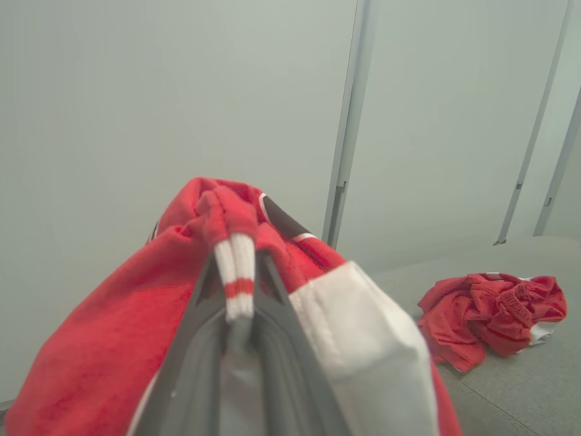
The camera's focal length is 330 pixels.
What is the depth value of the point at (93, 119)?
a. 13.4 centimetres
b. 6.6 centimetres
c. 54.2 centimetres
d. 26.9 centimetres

c

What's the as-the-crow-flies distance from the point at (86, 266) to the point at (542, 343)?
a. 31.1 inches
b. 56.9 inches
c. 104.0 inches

a

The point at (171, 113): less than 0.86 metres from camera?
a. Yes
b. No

a

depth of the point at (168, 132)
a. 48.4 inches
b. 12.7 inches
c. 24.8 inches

c

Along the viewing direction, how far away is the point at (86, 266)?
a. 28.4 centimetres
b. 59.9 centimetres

b

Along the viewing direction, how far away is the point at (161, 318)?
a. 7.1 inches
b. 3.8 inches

b

